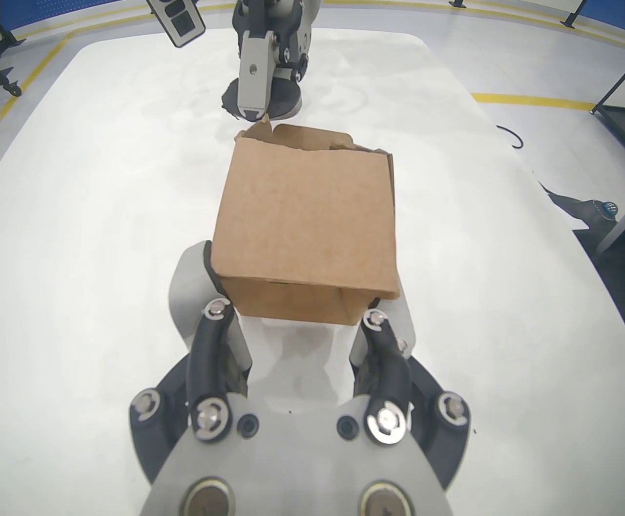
Input: Next: pixel x=69, y=80 or pixel x=334, y=379, which is closer to the camera? Answer in JSON.
Output: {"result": "pixel x=334, y=379"}
Input: For this image, is pixel x=429, y=149 less than 20 cm away from the camera? Answer in JSON.
Output: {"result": false}
Input: How far away does pixel x=215, y=300 sit from the point where this was shot (cm)? Answer in JSON.
Output: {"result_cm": 9.2}
Input: What's the distance from my viewpoint to pixel x=398, y=479 (cm)? Answer in JSON.
Output: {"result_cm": 5.0}
Input: Which object, pixel x=205, y=313 or pixel x=136, y=287, has more distance to the camera? Answer in JSON.
Output: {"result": "pixel x=136, y=287"}
